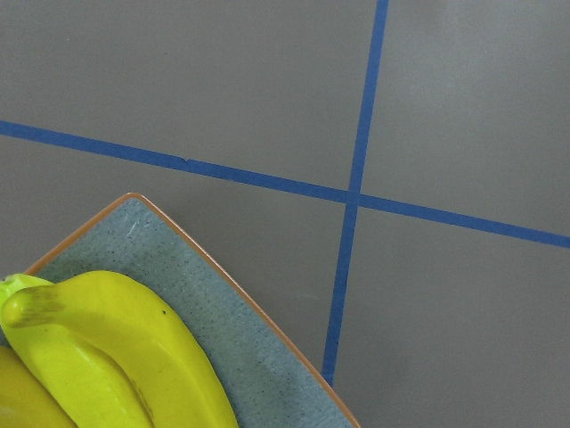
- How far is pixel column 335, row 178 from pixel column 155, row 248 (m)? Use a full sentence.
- Pixel column 335, row 178 and pixel column 155, row 248 are 0.153 m apart.
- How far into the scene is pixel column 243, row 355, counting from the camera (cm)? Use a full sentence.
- The depth of pixel column 243, row 355 is 25.9 cm.
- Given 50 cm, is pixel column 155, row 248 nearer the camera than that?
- yes
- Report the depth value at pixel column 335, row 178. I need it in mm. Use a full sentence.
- From where the picture was taken, pixel column 335, row 178 is about 332 mm away.
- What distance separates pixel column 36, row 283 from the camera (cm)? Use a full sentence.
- The range from the camera to pixel column 36, row 283 is 21.3 cm.
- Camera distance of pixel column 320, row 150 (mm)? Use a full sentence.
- The estimated depth of pixel column 320, row 150 from the camera is 332 mm.
